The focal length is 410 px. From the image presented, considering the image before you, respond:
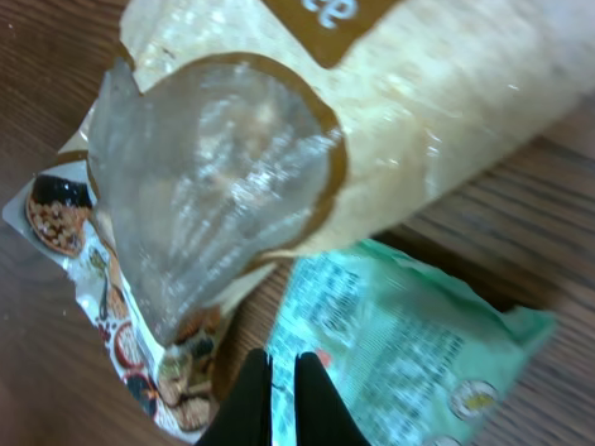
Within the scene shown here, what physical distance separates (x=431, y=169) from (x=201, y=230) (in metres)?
0.076

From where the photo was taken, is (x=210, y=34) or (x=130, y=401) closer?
(x=210, y=34)

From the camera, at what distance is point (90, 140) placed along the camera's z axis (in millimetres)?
179

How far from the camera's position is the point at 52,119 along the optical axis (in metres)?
0.238

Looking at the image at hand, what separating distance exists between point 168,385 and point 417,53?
0.471 ft

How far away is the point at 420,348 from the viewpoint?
11.3 cm

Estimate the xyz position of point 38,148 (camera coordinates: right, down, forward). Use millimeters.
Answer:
(-159, -46, 248)

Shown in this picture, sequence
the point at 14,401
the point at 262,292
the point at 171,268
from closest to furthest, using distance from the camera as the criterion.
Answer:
1. the point at 171,268
2. the point at 262,292
3. the point at 14,401

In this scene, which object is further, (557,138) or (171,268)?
(171,268)

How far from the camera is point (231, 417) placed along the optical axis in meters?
0.064

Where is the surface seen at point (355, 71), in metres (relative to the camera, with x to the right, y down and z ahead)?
(0.016, -0.040, 0.109)

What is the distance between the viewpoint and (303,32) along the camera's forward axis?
0.116 metres

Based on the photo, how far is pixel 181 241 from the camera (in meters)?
0.140

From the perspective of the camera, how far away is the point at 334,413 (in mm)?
64

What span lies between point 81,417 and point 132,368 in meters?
0.106

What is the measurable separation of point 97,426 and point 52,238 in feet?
0.399

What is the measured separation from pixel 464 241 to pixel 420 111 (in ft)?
0.167

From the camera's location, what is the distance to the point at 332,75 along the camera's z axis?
11.3 cm

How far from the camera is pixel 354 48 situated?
0.358ft

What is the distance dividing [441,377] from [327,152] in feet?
0.228

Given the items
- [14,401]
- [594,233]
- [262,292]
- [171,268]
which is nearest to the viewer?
[594,233]

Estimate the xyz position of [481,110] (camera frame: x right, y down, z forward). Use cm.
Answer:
(4.4, -2.7, 9.7)

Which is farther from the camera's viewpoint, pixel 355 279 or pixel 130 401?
pixel 130 401
